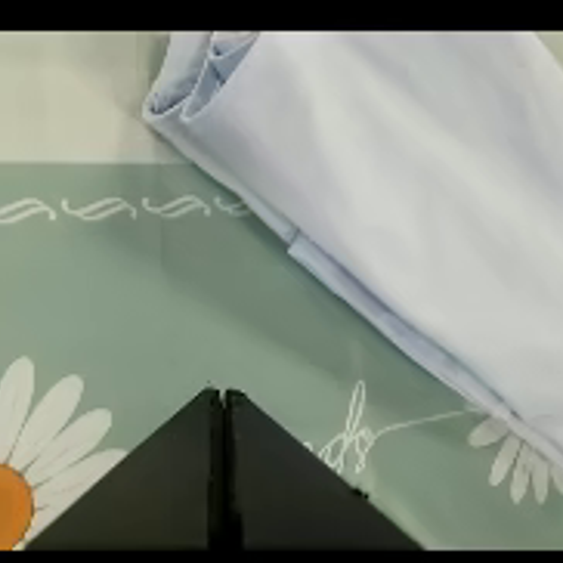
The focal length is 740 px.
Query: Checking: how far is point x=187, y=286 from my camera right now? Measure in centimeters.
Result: 31.7 cm
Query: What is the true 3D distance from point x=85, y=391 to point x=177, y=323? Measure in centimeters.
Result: 4.8 cm
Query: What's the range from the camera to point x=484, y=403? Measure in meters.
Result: 0.407 m
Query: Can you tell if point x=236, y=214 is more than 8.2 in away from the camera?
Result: yes
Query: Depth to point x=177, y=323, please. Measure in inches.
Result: 12.4 in
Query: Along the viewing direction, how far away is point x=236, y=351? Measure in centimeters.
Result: 32.9 cm
